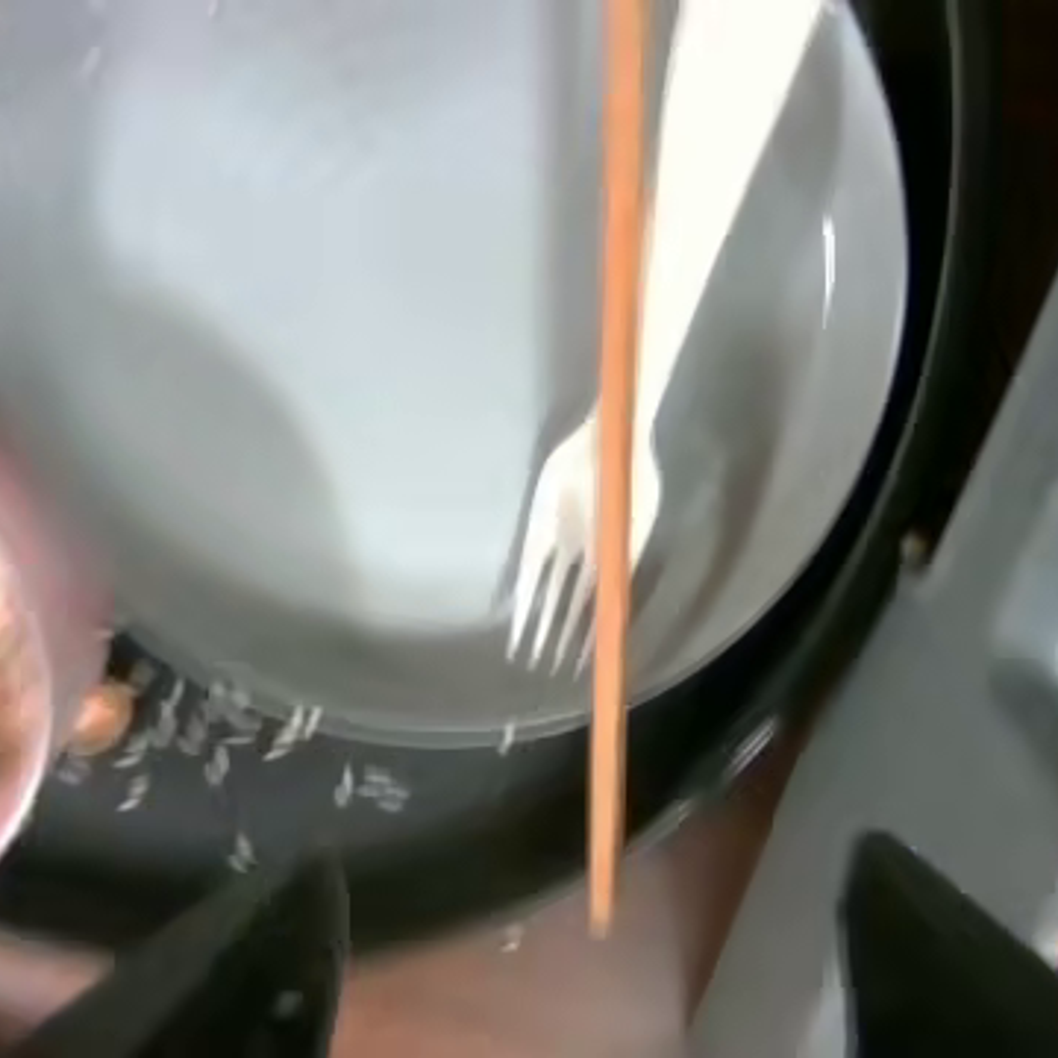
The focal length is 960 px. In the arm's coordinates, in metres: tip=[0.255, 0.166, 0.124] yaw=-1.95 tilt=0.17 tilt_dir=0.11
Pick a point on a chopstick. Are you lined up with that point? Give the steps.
Chopstick: at (615, 442)
Spot straight below the gripper: (619, 554)
Error right in the picture: about 0.000 m
Error up in the picture: about 0.025 m
Picture right, in the arm's axes = (cos(yaw), sin(yaw)) = (cos(-1.95), sin(-1.95)) = (-0.370, -0.929)
Picture up, in the arm's axes = (-sin(yaw), cos(yaw)) = (0.929, -0.370)
Move = error right * picture right + error up * picture up = 0.000 * (-0.370, -0.929) + 0.025 * (0.929, -0.370) = (0.023, -0.009) m
New position = tip + move = (0.255, 0.166) + (0.023, -0.009) = (0.278, 0.157) m
Distance to move = sqrt(0.023^2 + (-0.009)^2) = 0.025 m
Lined up (within 0.02 m)? 0.025 >= 0.02, so no
